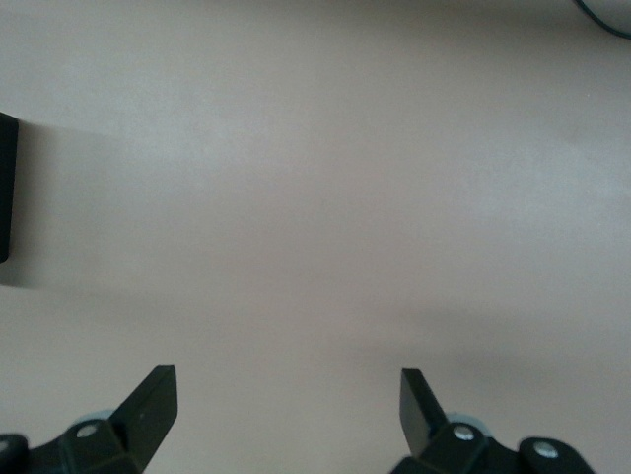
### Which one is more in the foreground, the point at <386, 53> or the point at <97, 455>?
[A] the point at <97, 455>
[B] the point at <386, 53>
A

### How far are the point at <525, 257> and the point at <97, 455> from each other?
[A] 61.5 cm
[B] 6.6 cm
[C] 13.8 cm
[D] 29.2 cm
A

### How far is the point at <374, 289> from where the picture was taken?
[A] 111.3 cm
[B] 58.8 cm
B

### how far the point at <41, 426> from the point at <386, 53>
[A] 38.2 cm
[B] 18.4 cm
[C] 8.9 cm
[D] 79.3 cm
D

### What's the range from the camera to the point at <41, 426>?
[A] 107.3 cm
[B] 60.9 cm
B

